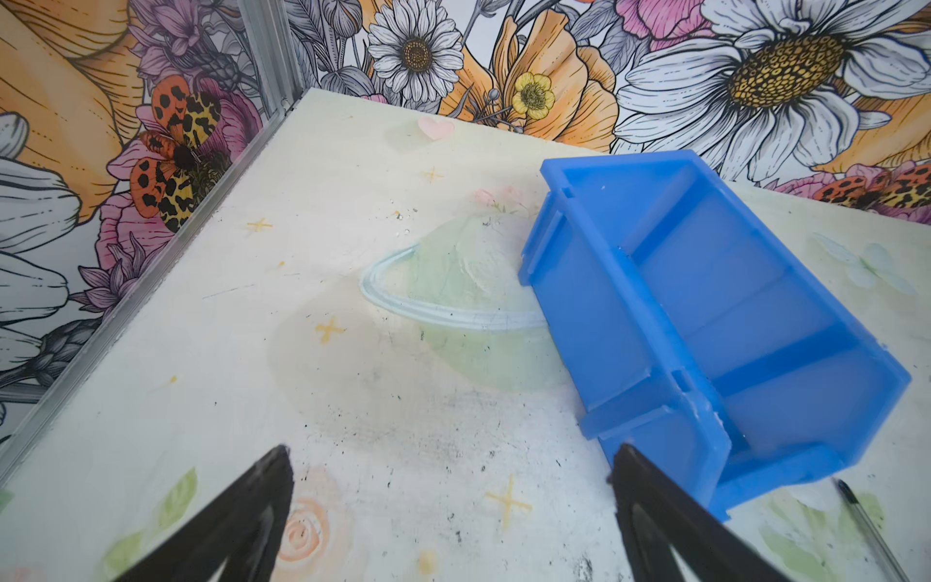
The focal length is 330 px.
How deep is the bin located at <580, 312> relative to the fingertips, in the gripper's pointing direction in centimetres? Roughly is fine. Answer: 16
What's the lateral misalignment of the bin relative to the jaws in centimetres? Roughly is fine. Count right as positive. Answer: 10
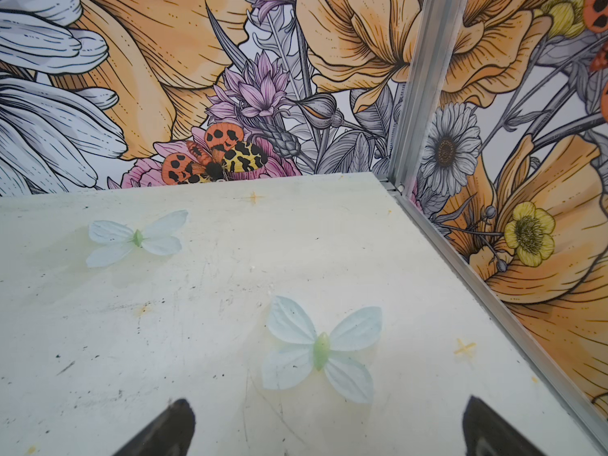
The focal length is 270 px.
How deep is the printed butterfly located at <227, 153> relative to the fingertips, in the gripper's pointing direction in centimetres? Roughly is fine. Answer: 36
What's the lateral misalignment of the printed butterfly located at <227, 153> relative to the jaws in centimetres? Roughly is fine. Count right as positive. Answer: -14
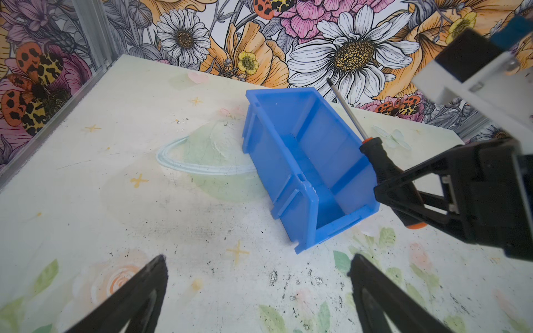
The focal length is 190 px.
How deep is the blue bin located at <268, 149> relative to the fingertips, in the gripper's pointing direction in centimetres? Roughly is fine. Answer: 22
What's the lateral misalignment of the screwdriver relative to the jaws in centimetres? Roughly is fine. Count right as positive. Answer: 13
